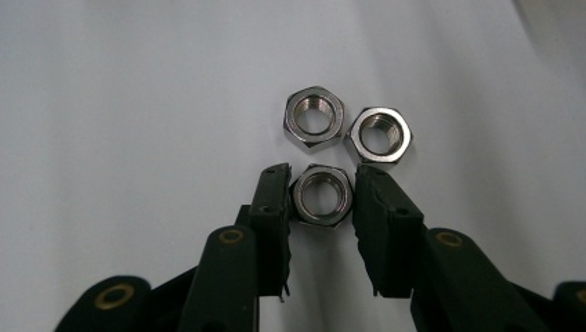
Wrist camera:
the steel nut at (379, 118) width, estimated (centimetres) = 2.4
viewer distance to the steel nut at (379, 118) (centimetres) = 11.3
